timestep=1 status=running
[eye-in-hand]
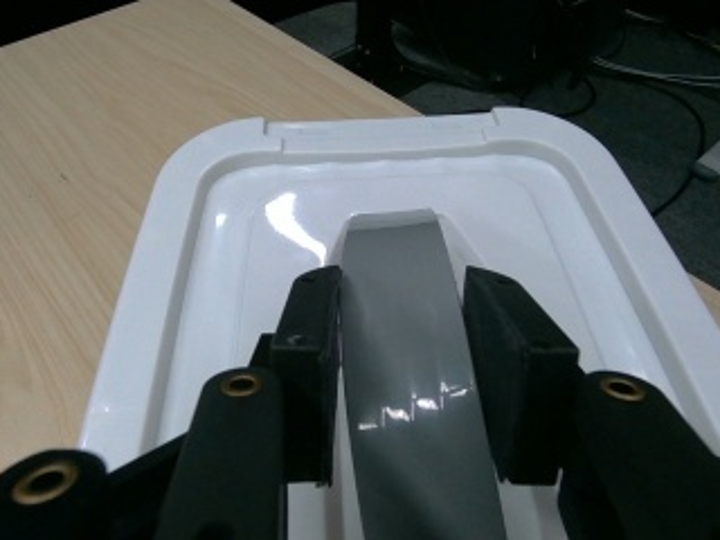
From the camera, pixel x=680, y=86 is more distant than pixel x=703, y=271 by 48.1 cm.
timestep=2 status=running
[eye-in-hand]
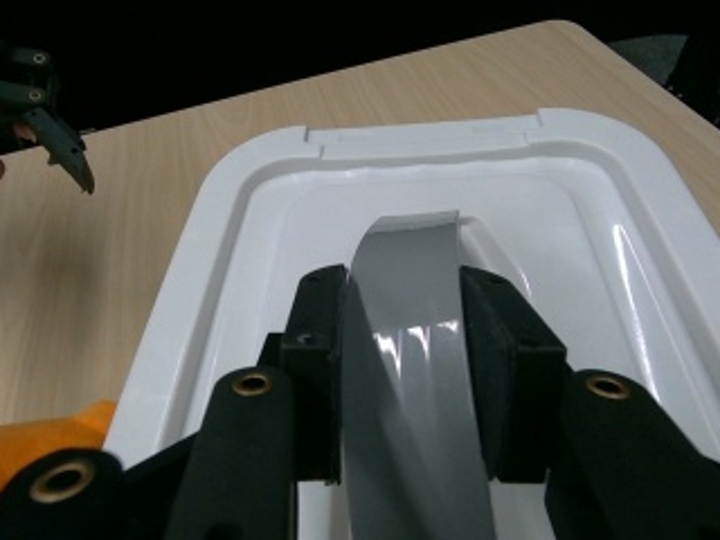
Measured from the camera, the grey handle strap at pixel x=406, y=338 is 8.7 cm away.
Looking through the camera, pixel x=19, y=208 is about 39.9 cm away.
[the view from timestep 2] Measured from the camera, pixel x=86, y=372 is 29.2 cm away.
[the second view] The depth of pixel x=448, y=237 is 10.6 cm.
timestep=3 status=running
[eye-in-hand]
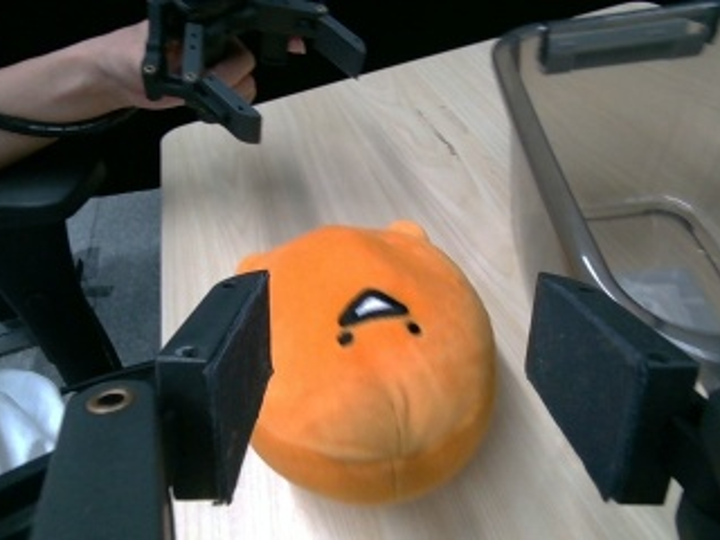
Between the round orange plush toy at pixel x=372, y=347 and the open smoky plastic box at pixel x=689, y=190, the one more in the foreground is the round orange plush toy.
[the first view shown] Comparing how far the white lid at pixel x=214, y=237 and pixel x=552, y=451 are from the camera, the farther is the white lid at pixel x=214, y=237.
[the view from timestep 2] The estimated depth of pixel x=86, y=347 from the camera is 30.4 cm.
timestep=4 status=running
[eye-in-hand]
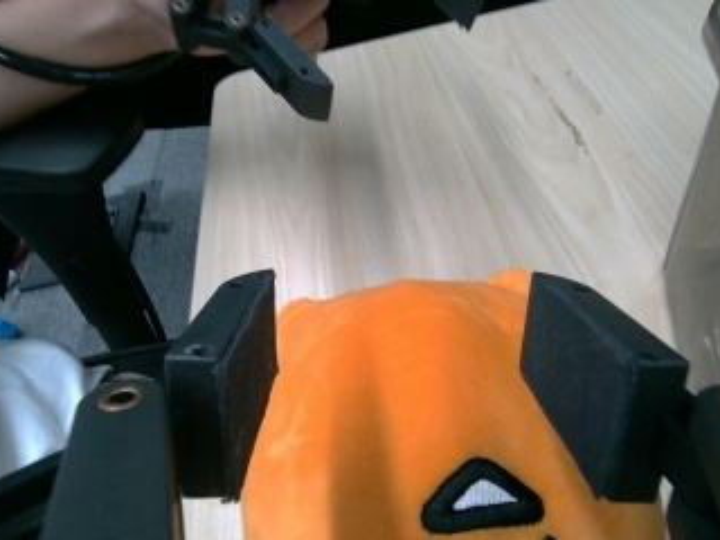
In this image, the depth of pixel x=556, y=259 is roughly 27.2 cm.
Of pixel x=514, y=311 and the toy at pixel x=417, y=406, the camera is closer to the toy at pixel x=417, y=406.
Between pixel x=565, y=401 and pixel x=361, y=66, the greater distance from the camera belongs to pixel x=361, y=66.
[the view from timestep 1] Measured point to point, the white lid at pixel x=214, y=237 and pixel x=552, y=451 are 13.2 cm apart.
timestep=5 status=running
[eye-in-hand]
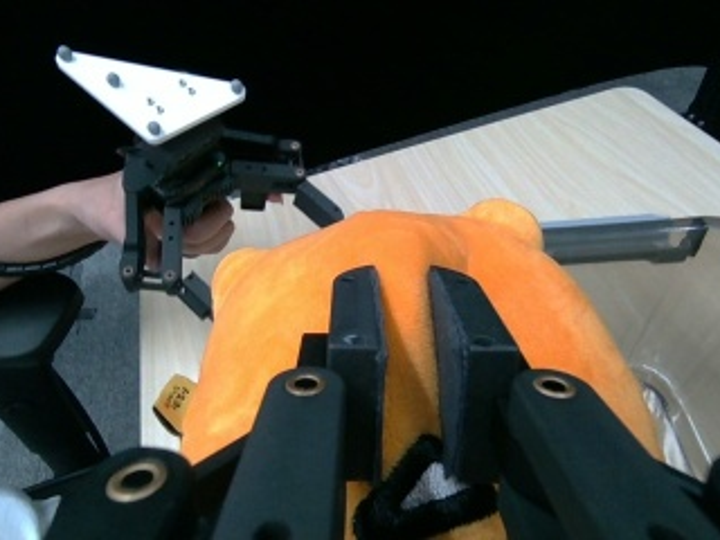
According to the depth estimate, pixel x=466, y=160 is 53.7 cm from the camera.
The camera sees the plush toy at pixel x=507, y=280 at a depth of 10.4 cm.
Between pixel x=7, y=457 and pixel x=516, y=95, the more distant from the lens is pixel x=516, y=95.
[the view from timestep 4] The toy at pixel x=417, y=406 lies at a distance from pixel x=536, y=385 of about 3.0 cm.
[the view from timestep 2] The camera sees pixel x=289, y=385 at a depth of 6.9 cm.
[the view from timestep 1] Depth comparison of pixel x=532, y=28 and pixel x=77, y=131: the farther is pixel x=532, y=28.
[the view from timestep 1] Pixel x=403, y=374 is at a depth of 8.6 cm.
